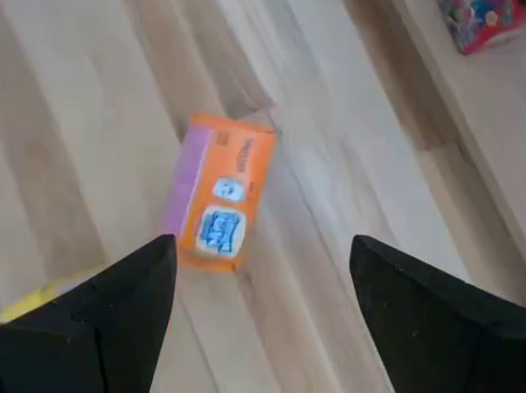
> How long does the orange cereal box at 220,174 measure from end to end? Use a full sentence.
The true length of the orange cereal box at 220,174, not its pixel size, is 6.9 cm.
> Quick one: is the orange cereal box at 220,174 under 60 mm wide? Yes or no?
Yes
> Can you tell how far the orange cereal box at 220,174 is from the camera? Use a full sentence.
In this image, the depth of the orange cereal box at 220,174 is roughly 17.2 cm.
